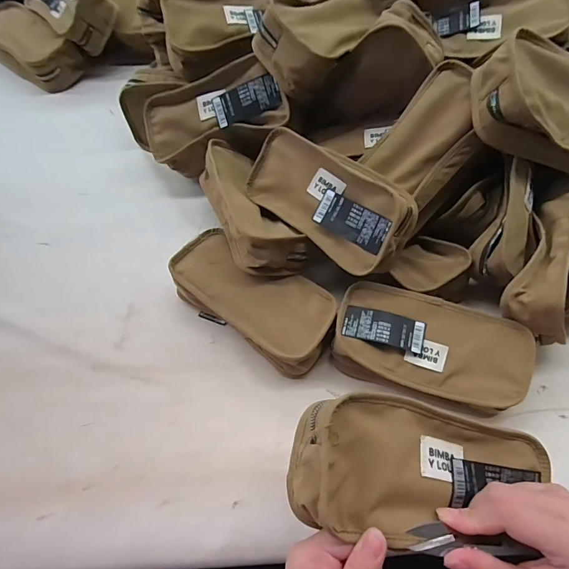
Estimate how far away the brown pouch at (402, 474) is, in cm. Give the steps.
Edge pixels: (296, 431), (550, 481)
True span ≈ 18.1 cm
Span in pixels = sqrt((550 - 296)^2 + (481 - 431)^2) = 259 px
Focal length ≈ 370 px
Depth = focal length * true span / span in pixels = 370 * 18.1 / 259 = 25.9 cm
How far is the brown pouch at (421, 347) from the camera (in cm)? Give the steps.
Edge pixels: (336, 318), (532, 377)
True span ≈ 21.0 cm
Span in pixels = sqrt((532 - 336)^2 + (377 - 318)^2) = 205 px
Depth = focal length * true span / span in pixels = 370 * 21.0 / 205 = 37.9 cm
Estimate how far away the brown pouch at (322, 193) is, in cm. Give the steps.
Edge pixels: (259, 153), (402, 246)
True span ≈ 18.3 cm
Span in pixels = sqrt((402 - 259)^2 + (246 - 153)^2) = 171 px
Depth = focal length * true span / span in pixels = 370 * 18.3 / 171 = 39.6 cm
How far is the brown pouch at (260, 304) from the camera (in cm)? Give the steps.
Edge pixels: (183, 246), (323, 351)
True span ≈ 19.4 cm
Span in pixels = sqrt((323 - 183)^2 + (351 - 246)^2) = 175 px
Depth = focal length * true span / span in pixels = 370 * 19.4 / 175 = 41.0 cm
